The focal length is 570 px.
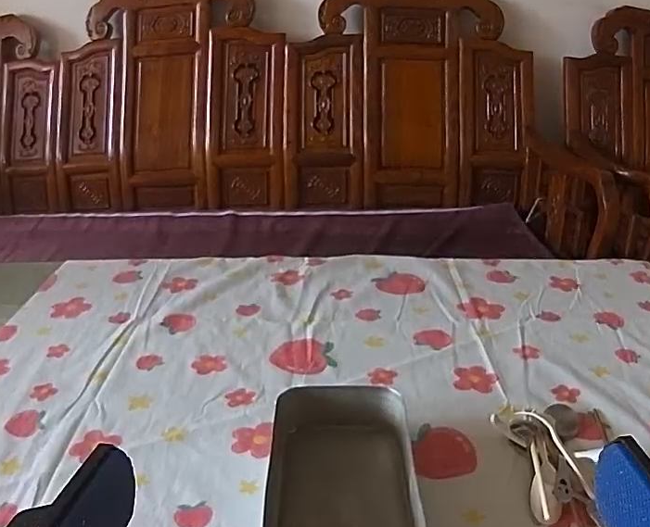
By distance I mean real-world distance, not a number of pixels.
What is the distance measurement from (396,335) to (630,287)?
43.8cm

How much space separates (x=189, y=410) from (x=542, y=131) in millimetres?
1368

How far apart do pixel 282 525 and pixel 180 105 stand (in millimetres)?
1344

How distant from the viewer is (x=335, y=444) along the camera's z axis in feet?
1.78

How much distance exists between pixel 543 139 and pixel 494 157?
0.19 m

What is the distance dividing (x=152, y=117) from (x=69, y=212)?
0.38 meters

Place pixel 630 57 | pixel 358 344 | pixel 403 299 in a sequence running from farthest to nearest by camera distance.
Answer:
pixel 630 57, pixel 403 299, pixel 358 344

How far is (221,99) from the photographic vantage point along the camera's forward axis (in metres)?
1.54

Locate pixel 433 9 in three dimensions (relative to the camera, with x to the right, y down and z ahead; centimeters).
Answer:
(29.2, -71.0, 145.8)

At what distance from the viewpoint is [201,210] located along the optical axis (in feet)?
5.18

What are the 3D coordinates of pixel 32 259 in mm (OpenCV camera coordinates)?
(-713, -15, 1263)

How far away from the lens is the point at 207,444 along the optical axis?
54.5 cm

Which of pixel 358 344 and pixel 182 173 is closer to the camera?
pixel 358 344

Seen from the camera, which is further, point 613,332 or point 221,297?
point 221,297

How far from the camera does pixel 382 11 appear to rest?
1468 millimetres

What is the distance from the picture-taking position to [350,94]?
5.002ft

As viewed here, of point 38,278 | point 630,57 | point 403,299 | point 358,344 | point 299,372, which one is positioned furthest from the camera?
point 630,57

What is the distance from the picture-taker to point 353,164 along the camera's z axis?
5.099ft

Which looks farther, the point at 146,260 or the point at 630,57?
the point at 630,57

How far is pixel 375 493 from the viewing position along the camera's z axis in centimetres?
47.9

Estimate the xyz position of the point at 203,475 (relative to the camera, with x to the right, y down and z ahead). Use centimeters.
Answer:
(-11.7, 19.8, 50.3)

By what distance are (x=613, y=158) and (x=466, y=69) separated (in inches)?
20.02

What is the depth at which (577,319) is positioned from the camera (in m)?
0.76
